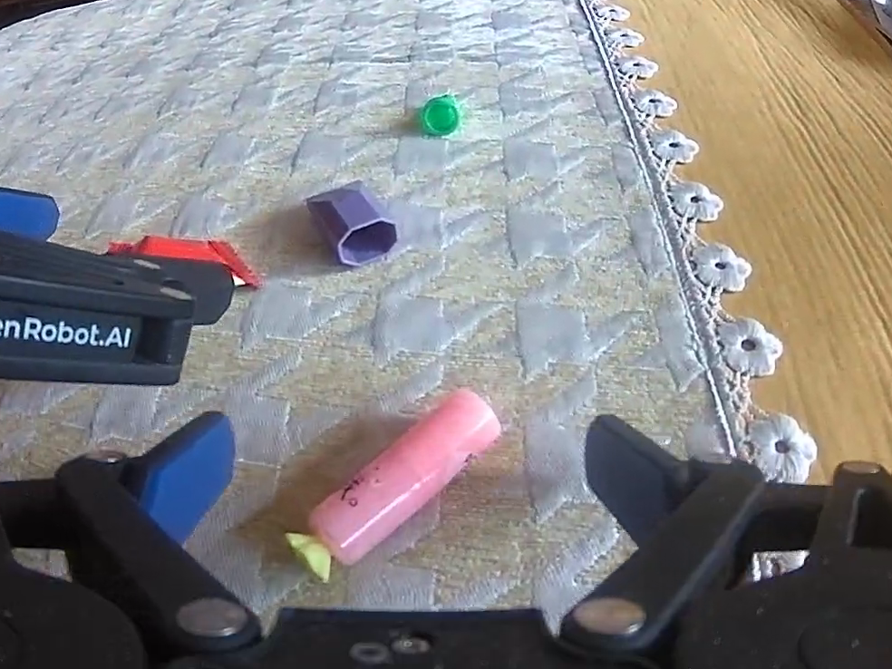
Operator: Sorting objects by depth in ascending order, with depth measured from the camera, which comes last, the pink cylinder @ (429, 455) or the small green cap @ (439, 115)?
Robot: the small green cap
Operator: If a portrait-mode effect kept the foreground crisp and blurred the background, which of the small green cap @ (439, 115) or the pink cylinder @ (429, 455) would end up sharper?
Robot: the pink cylinder
